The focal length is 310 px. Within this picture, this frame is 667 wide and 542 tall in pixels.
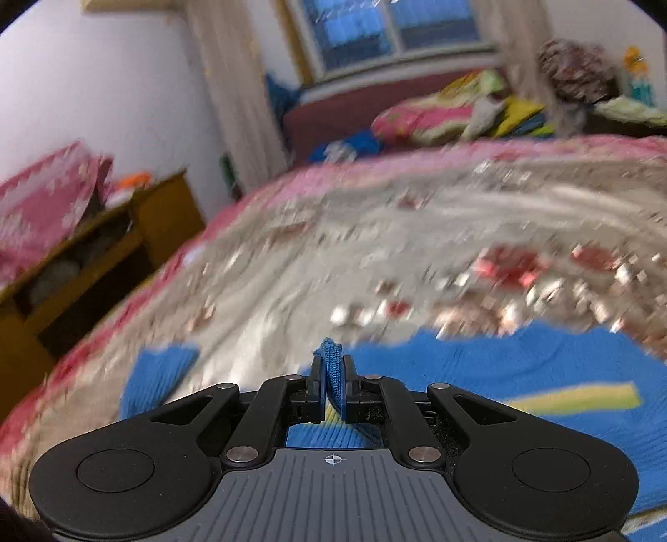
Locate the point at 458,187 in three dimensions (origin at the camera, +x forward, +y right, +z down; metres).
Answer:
(0.598, 0.261, -0.212)

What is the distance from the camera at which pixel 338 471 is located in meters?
0.051

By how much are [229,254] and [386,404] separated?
642 millimetres

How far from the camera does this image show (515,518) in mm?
33

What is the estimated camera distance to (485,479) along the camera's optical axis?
4.4cm

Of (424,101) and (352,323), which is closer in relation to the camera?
(352,323)

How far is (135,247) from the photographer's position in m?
1.043

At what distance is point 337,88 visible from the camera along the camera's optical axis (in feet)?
6.114

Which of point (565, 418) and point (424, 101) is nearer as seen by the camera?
point (565, 418)

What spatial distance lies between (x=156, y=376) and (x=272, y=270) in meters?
0.264

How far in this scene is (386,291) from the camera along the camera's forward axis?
0.378 m

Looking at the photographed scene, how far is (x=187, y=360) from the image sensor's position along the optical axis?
1.191ft

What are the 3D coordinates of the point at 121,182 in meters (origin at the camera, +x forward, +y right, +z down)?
(1.190, -1.035, -0.512)

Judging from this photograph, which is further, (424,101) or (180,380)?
(424,101)

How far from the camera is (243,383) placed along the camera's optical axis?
0.303m

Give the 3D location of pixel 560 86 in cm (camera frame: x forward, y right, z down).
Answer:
(110.5, 125.2, -111.7)

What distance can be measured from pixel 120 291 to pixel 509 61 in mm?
2330

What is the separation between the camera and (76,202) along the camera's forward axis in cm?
101.8

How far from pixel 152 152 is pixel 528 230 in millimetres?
2017

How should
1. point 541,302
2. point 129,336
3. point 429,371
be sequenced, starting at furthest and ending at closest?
point 129,336
point 541,302
point 429,371

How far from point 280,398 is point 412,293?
30.1 cm

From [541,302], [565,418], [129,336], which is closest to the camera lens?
[565,418]

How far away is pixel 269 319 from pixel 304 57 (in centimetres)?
228.5
